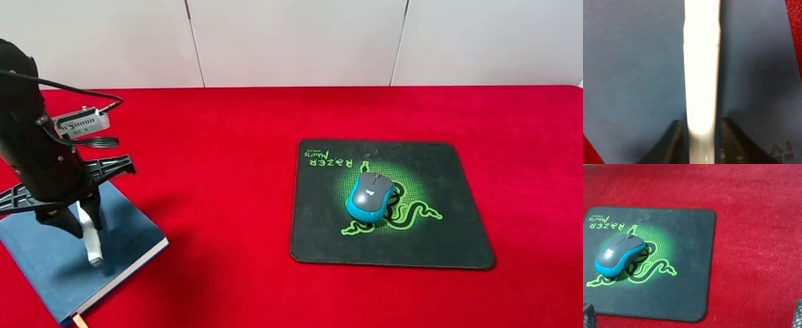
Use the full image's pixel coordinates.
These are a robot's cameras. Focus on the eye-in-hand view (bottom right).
* **true width of the mouse at pixel (619, 254):** 49 millimetres.
* **object length the mouse at pixel (619, 254):** 86 millimetres.
